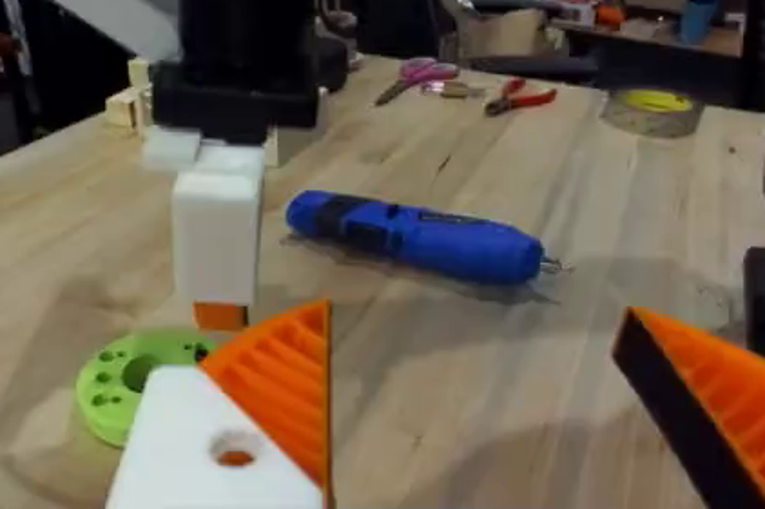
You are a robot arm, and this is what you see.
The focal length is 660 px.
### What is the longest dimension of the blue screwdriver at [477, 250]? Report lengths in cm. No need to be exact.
About 22 centimetres, I think.

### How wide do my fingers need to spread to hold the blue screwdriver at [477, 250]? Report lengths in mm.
roughly 45 millimetres

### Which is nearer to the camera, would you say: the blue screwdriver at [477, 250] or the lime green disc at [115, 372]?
It's the lime green disc.

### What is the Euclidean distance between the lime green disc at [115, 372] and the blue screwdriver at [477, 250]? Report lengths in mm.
approx 265 millimetres

